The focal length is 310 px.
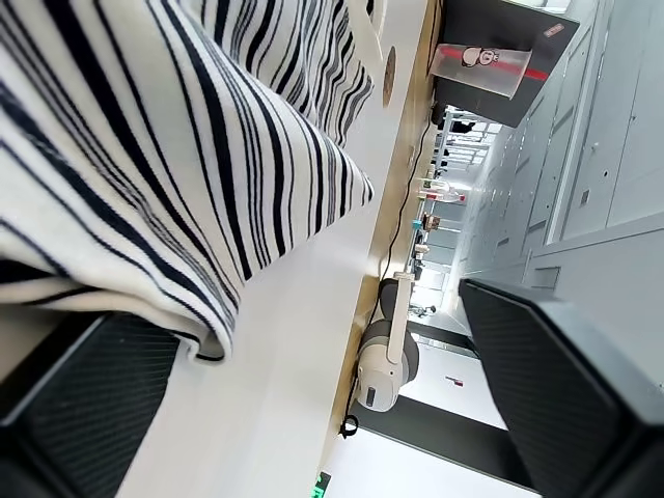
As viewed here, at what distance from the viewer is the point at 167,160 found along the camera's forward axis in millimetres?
70

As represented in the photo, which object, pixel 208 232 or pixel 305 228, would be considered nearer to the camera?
pixel 208 232

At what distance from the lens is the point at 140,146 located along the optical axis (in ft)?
0.211

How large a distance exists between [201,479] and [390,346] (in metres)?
0.444

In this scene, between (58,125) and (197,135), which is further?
(197,135)

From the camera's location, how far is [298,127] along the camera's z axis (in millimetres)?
102

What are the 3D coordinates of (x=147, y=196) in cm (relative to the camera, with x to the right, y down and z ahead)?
(-4.0, -1.6, 6.9)

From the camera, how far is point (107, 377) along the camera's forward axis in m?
0.064

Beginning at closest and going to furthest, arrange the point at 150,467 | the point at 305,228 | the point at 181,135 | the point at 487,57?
the point at 181,135, the point at 150,467, the point at 305,228, the point at 487,57

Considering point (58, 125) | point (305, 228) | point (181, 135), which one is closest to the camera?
point (58, 125)

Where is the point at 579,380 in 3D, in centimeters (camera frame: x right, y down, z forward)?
(4.3, 1.9, 5.4)

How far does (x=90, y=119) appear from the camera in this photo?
0.055 meters

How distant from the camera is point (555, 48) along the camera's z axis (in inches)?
23.26

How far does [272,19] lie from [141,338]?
0.314ft

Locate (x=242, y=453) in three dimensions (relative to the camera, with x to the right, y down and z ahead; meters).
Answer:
(-0.044, 0.094, 0.159)

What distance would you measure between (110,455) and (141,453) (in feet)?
0.073

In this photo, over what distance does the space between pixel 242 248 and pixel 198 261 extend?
0.019 metres

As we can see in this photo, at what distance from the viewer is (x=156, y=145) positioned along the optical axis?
0.220ft

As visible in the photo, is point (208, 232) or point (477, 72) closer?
point (208, 232)

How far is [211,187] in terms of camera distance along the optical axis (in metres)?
0.083

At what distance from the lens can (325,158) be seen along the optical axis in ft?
0.391

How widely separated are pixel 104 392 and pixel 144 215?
0.124ft

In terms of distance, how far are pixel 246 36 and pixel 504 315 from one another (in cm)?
10.1
